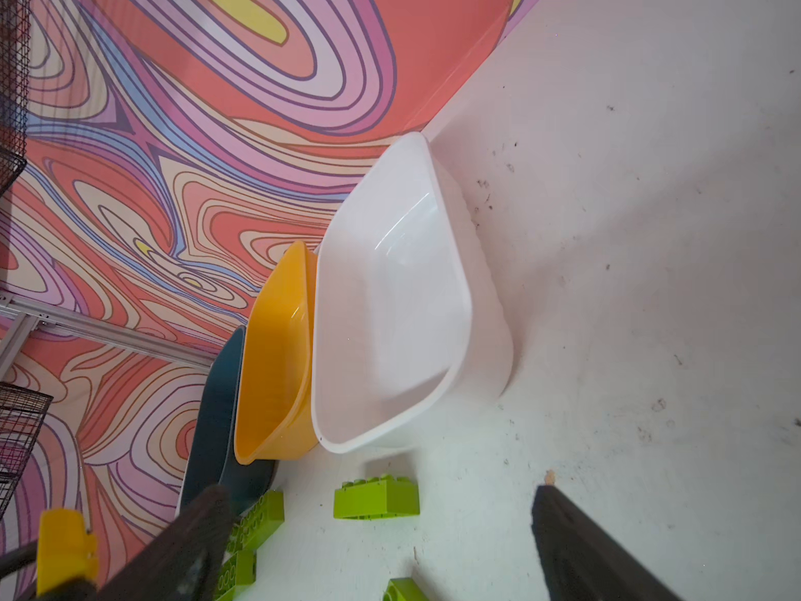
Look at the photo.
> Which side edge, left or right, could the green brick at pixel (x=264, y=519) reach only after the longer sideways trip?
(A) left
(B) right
(B) right
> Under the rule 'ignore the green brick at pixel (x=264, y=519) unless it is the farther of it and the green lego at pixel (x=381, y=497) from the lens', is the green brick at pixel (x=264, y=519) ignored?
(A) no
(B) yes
(A) no
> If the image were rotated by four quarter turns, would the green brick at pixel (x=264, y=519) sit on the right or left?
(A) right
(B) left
(B) left
